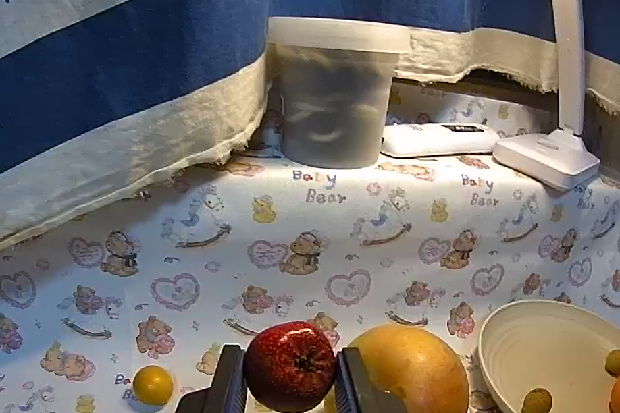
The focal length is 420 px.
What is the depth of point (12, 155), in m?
0.20
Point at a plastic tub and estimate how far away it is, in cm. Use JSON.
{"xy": [334, 79], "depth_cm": 25.9}
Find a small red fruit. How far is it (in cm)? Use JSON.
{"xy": [289, 362], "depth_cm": 10.8}
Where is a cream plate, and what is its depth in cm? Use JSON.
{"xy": [533, 343], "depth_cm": 32.4}
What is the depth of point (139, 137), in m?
0.21
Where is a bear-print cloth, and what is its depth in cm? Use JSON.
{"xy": [1, 362], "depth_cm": 28.1}
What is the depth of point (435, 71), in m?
0.31
